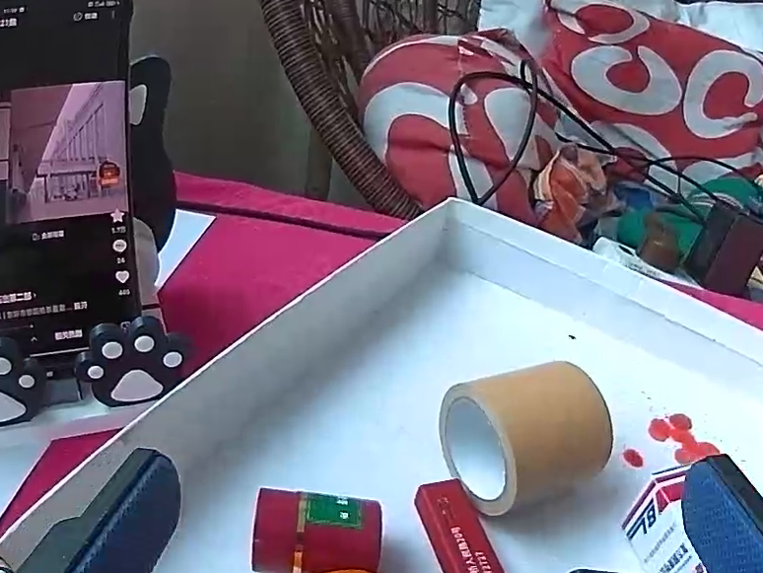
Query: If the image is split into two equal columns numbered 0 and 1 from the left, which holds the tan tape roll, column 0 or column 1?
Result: Column 1
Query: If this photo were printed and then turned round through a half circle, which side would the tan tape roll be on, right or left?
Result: Left
